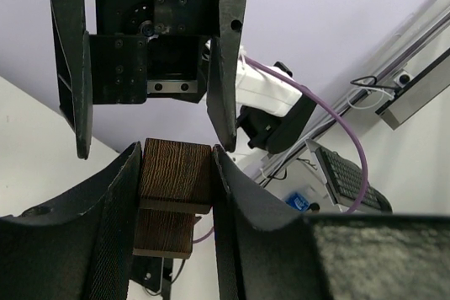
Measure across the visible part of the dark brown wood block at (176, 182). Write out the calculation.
Real span ≈ 3.0 cm
Edge pixels: (173, 211), (181, 143)
Apparent span = √((181 − 173)² + (211 − 143)²) = 68 px
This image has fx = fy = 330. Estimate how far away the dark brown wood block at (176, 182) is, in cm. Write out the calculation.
Depth = focal length × real span / apparent span = 330 × 3.0 / 68 = 14.6 cm
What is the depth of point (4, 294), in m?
0.046
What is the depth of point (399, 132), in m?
0.968
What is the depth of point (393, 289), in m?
0.029
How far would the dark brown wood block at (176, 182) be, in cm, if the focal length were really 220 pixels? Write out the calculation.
Depth = focal length × real span / apparent span = 220 × 3.0 / 68 = 9.7 cm
